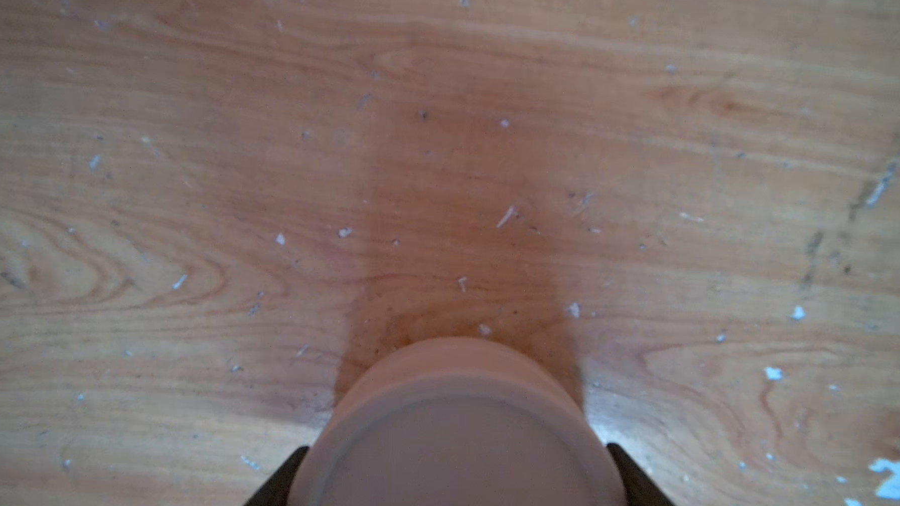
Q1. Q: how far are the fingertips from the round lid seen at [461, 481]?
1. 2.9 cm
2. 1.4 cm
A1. 1

